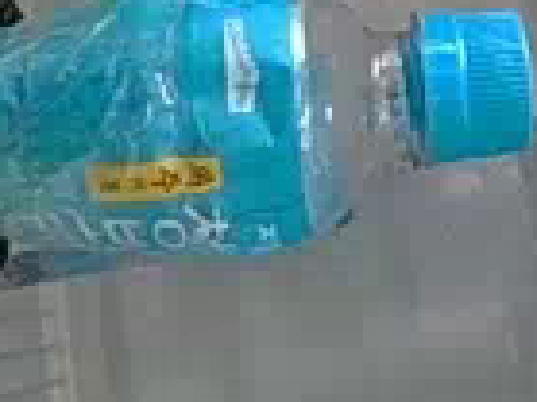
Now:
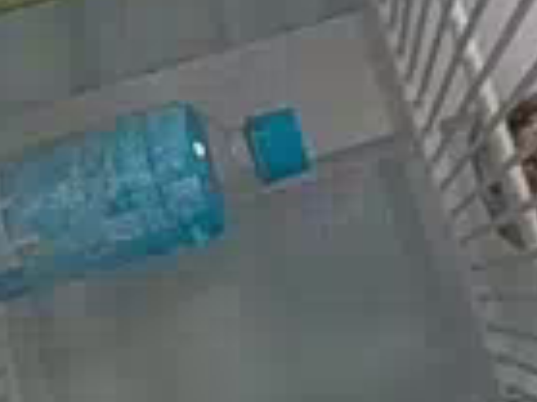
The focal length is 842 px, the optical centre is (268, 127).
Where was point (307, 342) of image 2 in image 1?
[416, 356]
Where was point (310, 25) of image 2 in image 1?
out of view
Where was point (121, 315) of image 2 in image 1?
[198, 297]
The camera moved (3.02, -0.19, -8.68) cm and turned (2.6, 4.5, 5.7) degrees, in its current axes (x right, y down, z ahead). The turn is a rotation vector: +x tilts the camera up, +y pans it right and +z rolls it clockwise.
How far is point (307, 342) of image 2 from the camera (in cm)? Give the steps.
Same point in image 1: (416, 356)
Lens distortion: small
Corrected for the turn = (416, 356) rotated by (-2.6, -4.5, -5.7) degrees = (374, 382)
Disparity in x = 374 − 307 = 67 px
Pixels from centre = 374 − 268 = 106 px
Depth = (focal length × move right − pixels from centre × move ahead) ÷ disparity = (842 × 3.02 − 106 × (-8.68)) ÷ 67 = (2542.84 − (-920.08)) ÷ 67 = 3462.92 ÷ 67 = 51.7 cm
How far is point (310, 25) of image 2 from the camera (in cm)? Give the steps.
Same point in image 1: out of view, so can't triangulate
Depth by eye ≈ 55.3 cm
